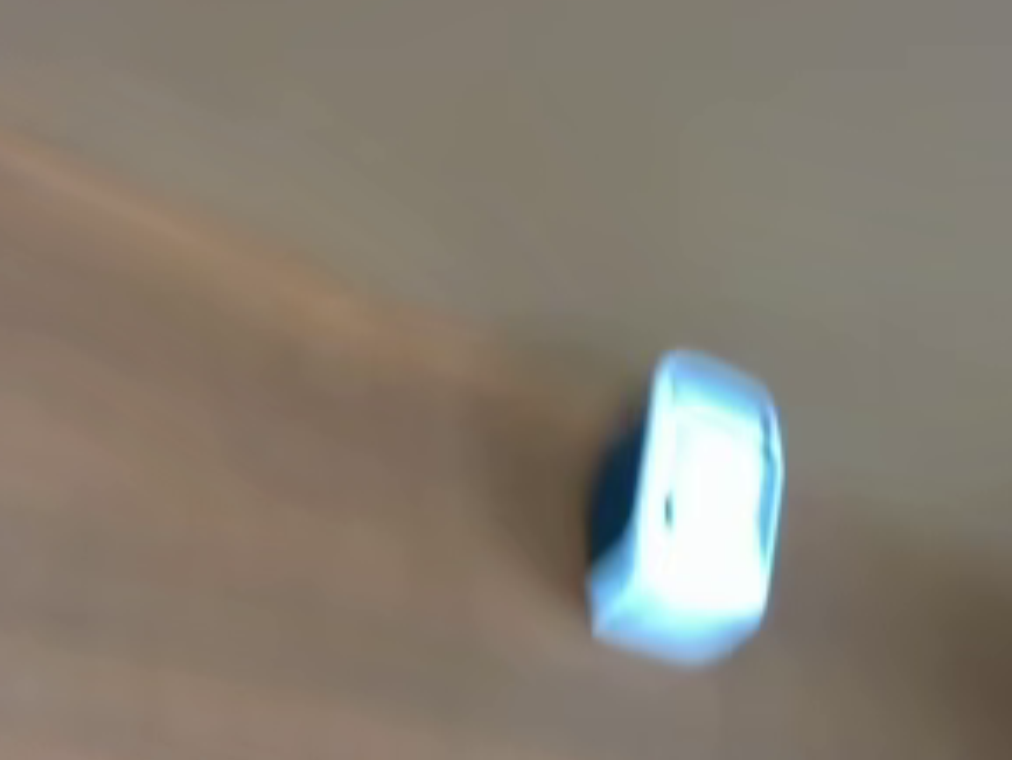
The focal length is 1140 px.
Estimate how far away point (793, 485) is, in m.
0.751
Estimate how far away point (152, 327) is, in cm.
54.1
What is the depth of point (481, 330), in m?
0.659
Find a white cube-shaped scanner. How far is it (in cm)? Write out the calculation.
Location: (684, 516)
Edges: (668, 658), (700, 355)
Apparent span = sqrt((700 - 668)**2 + (658 - 355)**2) = 305 px
Actual span ~ 16.6 cm
Distance = focal length * actual span / apparent span = 1140 * 16.6 / 305 = 62.0 cm
